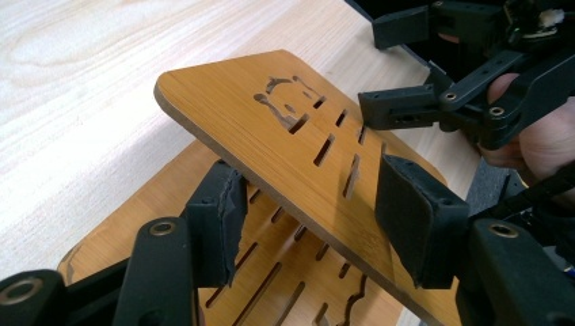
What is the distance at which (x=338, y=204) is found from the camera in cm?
9.8

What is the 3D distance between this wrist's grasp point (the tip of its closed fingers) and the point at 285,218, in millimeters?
51

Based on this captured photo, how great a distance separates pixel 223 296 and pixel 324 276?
0.173ft

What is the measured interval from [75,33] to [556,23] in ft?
0.843

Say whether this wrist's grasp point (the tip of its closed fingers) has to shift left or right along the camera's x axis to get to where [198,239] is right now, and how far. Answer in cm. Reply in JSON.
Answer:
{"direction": "left", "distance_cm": 3.2}

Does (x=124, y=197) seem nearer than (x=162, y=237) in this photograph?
No

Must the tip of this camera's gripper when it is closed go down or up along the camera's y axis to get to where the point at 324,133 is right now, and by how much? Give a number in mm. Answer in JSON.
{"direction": "up", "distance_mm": 22}

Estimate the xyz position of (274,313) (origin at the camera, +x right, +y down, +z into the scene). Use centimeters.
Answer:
(-0.6, 7.1, 14.0)

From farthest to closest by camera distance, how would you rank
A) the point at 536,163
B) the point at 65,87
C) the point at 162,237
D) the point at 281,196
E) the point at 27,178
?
the point at 536,163 → the point at 65,87 → the point at 27,178 → the point at 281,196 → the point at 162,237

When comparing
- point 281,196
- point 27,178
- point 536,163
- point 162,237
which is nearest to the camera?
point 162,237

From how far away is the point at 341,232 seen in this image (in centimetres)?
9.0

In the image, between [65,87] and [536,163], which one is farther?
[536,163]

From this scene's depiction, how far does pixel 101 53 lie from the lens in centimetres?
16.9

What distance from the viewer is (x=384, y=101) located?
0.162 m

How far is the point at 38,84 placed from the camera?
0.152 metres

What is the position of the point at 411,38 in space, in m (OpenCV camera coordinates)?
(0.097, -0.097, 0.229)

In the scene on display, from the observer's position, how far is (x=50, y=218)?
13.2 cm

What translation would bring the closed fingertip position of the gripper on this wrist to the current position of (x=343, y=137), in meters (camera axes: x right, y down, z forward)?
(0.020, -0.021, 0.042)

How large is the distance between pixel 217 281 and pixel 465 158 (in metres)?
0.222

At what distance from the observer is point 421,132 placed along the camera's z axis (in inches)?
8.83

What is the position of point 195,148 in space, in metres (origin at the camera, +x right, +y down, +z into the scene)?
(-0.049, -0.008, 0.157)

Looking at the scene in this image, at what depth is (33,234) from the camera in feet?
0.420

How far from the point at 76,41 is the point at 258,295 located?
0.565 ft

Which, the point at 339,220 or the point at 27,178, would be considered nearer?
the point at 339,220

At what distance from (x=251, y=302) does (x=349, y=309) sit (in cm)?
5.2

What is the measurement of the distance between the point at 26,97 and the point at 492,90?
236mm

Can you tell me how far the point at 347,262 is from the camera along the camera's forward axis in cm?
16.1
